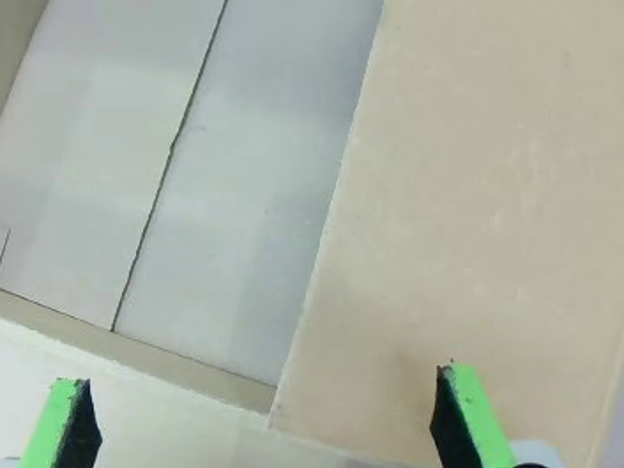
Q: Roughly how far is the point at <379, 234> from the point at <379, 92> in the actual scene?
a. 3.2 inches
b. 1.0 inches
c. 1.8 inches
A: c
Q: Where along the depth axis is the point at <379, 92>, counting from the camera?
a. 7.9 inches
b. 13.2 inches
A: a
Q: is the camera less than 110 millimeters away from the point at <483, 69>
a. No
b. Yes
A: a
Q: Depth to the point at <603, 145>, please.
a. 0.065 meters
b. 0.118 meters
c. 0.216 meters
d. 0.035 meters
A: c
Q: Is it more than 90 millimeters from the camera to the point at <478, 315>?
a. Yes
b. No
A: a
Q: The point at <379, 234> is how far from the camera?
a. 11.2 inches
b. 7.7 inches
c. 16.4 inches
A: b
